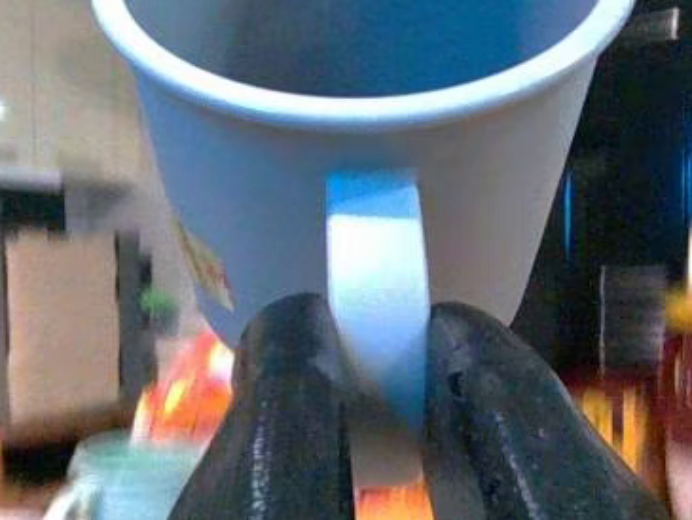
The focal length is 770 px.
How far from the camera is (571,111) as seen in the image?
0.358 feet

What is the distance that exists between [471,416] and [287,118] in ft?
0.141

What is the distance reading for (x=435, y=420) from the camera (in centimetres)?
8.4

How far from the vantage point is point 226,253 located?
123 mm

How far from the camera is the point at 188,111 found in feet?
0.327

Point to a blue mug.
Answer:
(363, 42)

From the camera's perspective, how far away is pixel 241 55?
15.5cm

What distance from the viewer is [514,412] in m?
0.068

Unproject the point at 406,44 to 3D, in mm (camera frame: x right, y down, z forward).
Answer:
(12, -45, 163)

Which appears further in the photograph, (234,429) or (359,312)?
(359,312)

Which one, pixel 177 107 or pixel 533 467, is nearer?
pixel 533 467

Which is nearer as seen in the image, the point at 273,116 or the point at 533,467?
the point at 533,467

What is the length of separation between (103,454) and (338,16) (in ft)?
1.180

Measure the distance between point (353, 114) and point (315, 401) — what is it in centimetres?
3.8

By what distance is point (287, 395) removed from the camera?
70 mm

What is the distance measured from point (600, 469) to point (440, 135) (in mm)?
47

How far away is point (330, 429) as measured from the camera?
0.221 feet

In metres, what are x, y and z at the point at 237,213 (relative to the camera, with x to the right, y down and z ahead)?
(-0.016, -0.007, 0.112)
